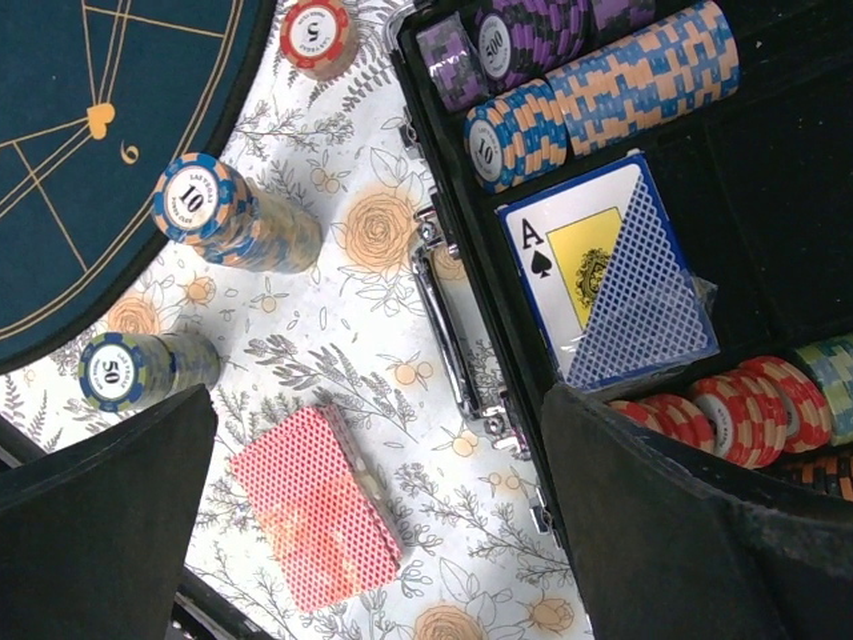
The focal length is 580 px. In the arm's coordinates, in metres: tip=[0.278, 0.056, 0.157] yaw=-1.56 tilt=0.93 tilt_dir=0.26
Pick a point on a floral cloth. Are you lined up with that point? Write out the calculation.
Floral cloth: pixel (371, 268)
Going straight down, the gripper lands at: (474, 366)
Error right in the image ≈ -0.055 m
Error up in the image ≈ 0.052 m
Image right, in the arm's axes = (cos(yaw), sin(yaw)) = (cos(-1.56), sin(-1.56)) = (0.011, -1.000)
Image up, in the arm's axes = (-sin(yaw), cos(yaw)) = (1.000, 0.011)
Move = error right * image right + error up * image up = -0.055 * (0.011, -1.000) + 0.052 * (1.000, 0.011) = (0.051, 0.056) m
New position = tip + move = (0.278, 0.056) + (0.051, 0.056) = (0.329, 0.112) m
Length of the move = sqrt(0.051^2 + 0.056^2) = 0.076 m
Lined up (within 0.02 m)? 0.076 >= 0.02, so no
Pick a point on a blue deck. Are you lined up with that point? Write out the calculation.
Blue deck: pixel (629, 300)
Going straight down, the gripper lands at: (474, 366)
Error right in the image ≈ 0.071 m
Error up in the image ≈ 0.030 m
Image right, in the arm's axes = (cos(yaw), sin(yaw)) = (cos(-1.56), sin(-1.56)) = (0.011, -1.000)
Image up, in the arm's axes = (-sin(yaw), cos(yaw)) = (1.000, 0.011)
Move = error right * image right + error up * image up = 0.071 * (0.011, -1.000) + 0.030 * (1.000, 0.011) = (0.031, -0.071) m
New position = tip + move = (0.278, 0.056) + (0.031, -0.071) = (0.309, -0.015) m
Length of the move = sqrt(0.031^2 + (-0.071)^2) = 0.077 m
Lined up (within 0.02 m)? 0.077 >= 0.02, so no
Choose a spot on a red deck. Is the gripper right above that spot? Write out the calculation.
Red deck: pixel (316, 507)
Going straight down, the gripper lands at: (474, 366)
Error right in the image ≈ -0.080 m
Error up in the image ≈ -0.073 m
Image right, in the arm's axes = (cos(yaw), sin(yaw)) = (cos(-1.56), sin(-1.56)) = (0.011, -1.000)
Image up, in the arm's axes = (-sin(yaw), cos(yaw)) = (1.000, 0.011)
Move = error right * image right + error up * image up = -0.080 * (0.011, -1.000) + (-0.073) * (1.000, 0.011) = (-0.074, 0.079) m
New position = tip + move = (0.278, 0.056) + (-0.074, 0.079) = (0.204, 0.135) m
Length of the move = sqrt((-0.074)^2 + 0.079^2) = 0.108 m
Lined up (within 0.02 m)? 0.108 >= 0.02, so no
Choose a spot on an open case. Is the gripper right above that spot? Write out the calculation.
Open case: pixel (836, 174)
Going straight down, the gripper lands at: (474, 366)
Error right in the image ≈ 0.154 m
Error up in the image ≈ 0.081 m
Image right, in the arm's axes = (cos(yaw), sin(yaw)) = (cos(-1.56), sin(-1.56)) = (0.011, -1.000)
Image up, in the arm's axes = (-sin(yaw), cos(yaw)) = (1.000, 0.011)
Move = error right * image right + error up * image up = 0.154 * (0.011, -1.000) + 0.081 * (1.000, 0.011) = (0.083, -0.153) m
New position = tip + move = (0.278, 0.056) + (0.083, -0.153) = (0.361, -0.097) m
Length of the move = sqrt(0.083^2 + (-0.153)^2) = 0.174 m
Lined up (within 0.02 m)? 0.174 >= 0.02, so no
